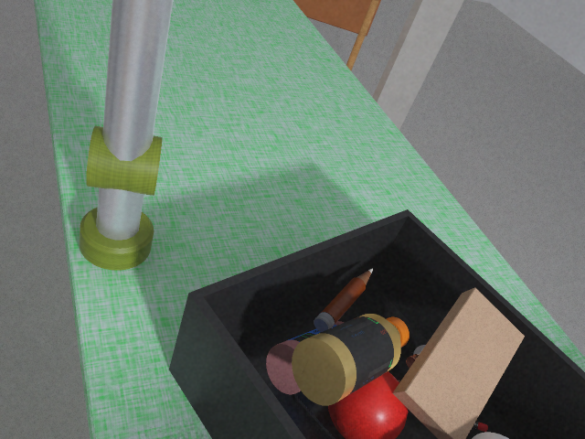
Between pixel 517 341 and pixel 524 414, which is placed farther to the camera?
pixel 524 414

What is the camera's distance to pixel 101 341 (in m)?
0.528

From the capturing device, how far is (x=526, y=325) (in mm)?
546

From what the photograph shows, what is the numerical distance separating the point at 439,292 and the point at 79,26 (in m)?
0.787

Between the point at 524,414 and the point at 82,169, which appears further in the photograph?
the point at 82,169

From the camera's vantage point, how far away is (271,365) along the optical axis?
0.505 metres

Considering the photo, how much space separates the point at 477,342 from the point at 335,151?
1.585ft

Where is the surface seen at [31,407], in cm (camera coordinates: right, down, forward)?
(-66.5, 47.9, 136.2)

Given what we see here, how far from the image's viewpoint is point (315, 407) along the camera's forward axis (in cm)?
53.1

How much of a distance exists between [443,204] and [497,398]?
1.222 feet

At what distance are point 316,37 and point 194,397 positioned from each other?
975 mm

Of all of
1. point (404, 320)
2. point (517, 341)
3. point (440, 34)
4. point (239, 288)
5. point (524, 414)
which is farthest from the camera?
point (440, 34)

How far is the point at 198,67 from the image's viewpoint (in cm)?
98.9

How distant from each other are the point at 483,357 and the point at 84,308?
397 mm

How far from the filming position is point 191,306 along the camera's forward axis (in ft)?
1.487

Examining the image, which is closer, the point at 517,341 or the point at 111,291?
the point at 517,341

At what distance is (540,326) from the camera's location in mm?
736

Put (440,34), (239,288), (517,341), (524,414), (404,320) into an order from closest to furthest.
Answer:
(239,288) < (517,341) < (524,414) < (404,320) < (440,34)

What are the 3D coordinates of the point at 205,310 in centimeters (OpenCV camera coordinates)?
(-7.2, 7.5, 44.2)

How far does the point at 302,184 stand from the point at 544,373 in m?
0.421

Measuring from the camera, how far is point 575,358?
0.711m

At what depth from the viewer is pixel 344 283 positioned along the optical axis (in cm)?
64.4

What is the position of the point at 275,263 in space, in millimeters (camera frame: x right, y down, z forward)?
(-16, 42, 505)
